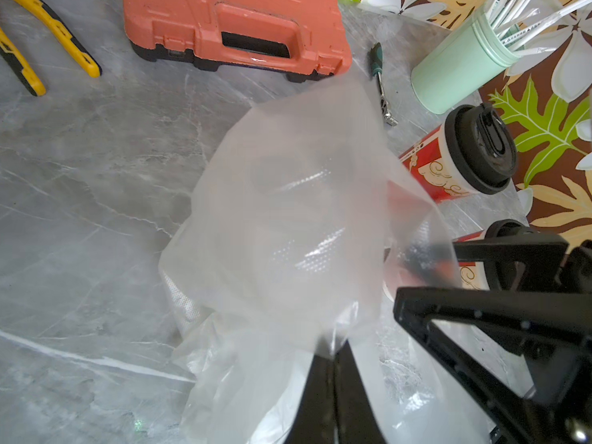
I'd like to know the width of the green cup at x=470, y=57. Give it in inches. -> 3.9
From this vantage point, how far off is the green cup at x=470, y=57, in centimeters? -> 43.7
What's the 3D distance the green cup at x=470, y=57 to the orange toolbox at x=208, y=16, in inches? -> 15.3
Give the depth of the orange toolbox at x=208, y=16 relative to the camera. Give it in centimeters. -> 29.0
